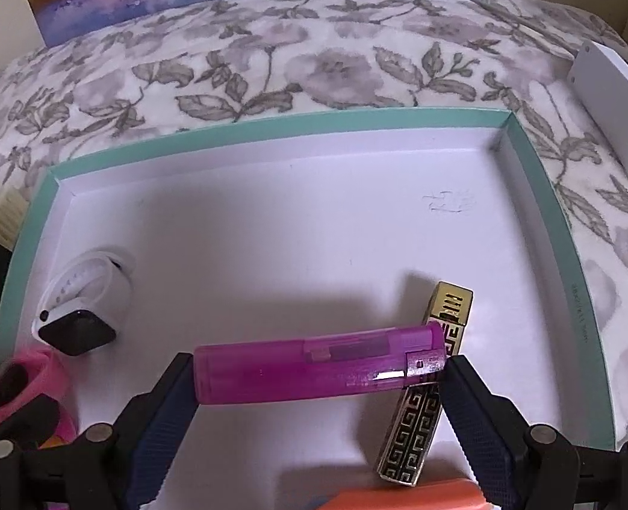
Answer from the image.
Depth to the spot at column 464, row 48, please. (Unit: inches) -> 9.3 inches
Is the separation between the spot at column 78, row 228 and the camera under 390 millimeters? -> Yes
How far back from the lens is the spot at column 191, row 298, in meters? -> 0.172 meters
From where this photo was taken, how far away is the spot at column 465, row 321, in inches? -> 5.3 inches
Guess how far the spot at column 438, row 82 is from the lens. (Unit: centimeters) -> 23.0 centimeters
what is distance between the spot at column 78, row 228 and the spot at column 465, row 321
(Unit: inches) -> 8.9 inches
